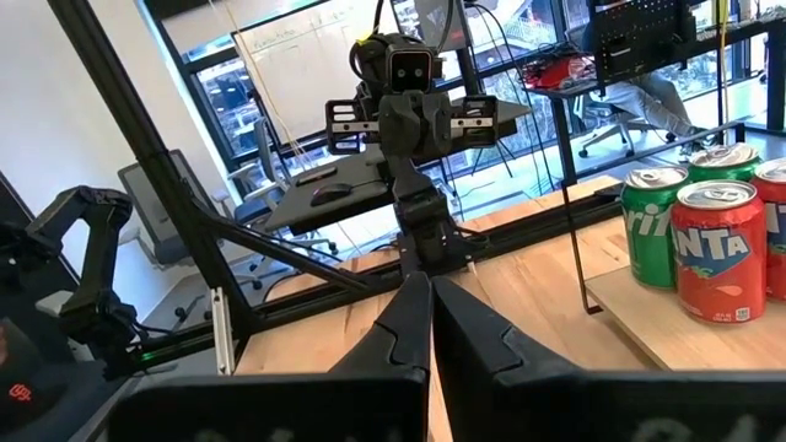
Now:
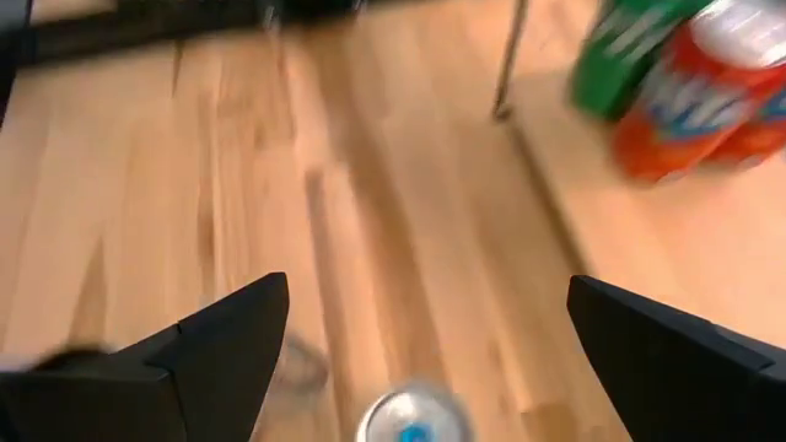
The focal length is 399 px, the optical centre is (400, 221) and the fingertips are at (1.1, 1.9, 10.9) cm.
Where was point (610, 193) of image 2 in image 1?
[696, 338]
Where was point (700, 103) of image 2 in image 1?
[708, 238]
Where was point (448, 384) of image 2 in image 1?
out of view
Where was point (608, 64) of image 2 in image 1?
[646, 242]
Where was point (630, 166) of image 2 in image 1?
[703, 314]
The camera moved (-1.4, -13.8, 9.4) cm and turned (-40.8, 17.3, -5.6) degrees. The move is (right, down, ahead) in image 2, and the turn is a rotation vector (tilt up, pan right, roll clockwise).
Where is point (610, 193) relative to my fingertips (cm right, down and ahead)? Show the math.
Same point in image 1: (696, 338)
Lens distortion: small
With the camera's turn undone = (696, 338) rotated by (40.8, -17.3, 5.6) degrees = (546, 63)
Parallax in y = 63 - 193 = -130 px
Pixels from centre = 63 - 221 = -158 px
Depth = (focal length * move down - pixels from centre * move ahead) / parallax = (399 * (-13.8) - (-158) * 9.4) / (-130) = (-5506.2 - (-1485.2)) / (-130) = -4021 / (-130) = 30.9 cm
Right of the camera = (x - centre x) * depth / focal length = (610 - 400) * 30.9 / 399 = 16.3 cm
Down from the camera = (y - centre y) * depth / focal length = (193 - 221) * 30.9 / 399 = -2.2 cm
From the fingertips = (right, down, depth) - fingertips = (16.3, -2.2, 30.9) - (1.1, 1.9, 10.9) = (15.2, -4.1, 20.0) cm
Between the fingers? no
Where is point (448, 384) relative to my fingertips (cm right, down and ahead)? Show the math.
Same point in image 1: out of view, so can't triangulate
Depth by eye: about 30.2 cm
Right of the camera: about 3.7 cm
Down from the camera: about 12.5 cm
From the fingertips = (right, down, depth) - fingertips = (3.7, 12.5, 30.2) - (1.1, 1.9, 10.9) = (2.6, 10.6, 19.3) cm
Between the fingers? no
